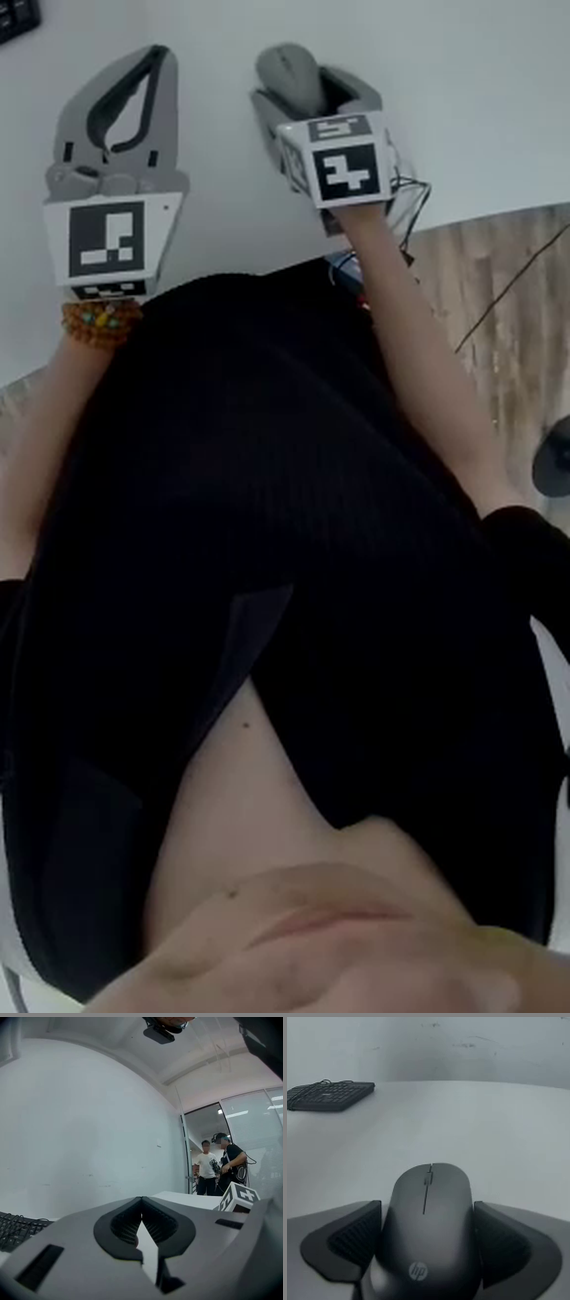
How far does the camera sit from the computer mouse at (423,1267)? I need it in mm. ~70 millimetres
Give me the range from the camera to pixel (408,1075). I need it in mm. ~567 millimetres
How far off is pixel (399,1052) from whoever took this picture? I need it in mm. ~505 millimetres
